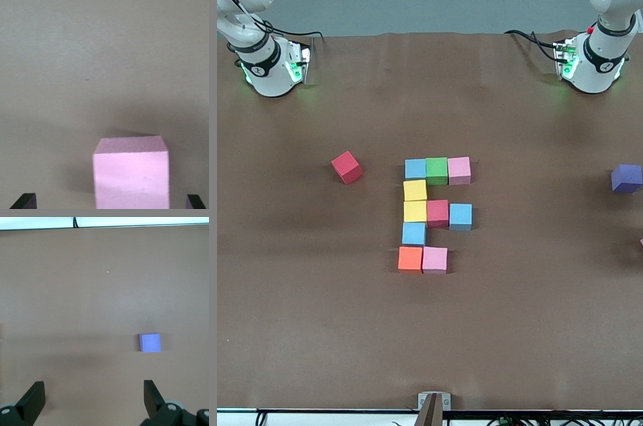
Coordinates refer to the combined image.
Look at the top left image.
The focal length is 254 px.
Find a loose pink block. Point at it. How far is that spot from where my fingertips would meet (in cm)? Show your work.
Where the fingertips would meet: pixel (110, 208), depth ≈ 16.4 cm
Loose pink block: pixel (131, 181), depth ≈ 20.5 cm
Forward = object depth - fingertip depth = 20.5 - 16.4 = 4.1 cm
Right of the fingertips ≈ 1.4 cm
Down from the fingertips ≈ -0.7 cm
Total distance = √(forward² + right² + down²) = √(4.1² + 1.4² + (-0.7)²) = 4.4 cm
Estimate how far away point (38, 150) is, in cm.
26.4
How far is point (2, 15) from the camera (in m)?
0.250
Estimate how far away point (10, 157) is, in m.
0.266
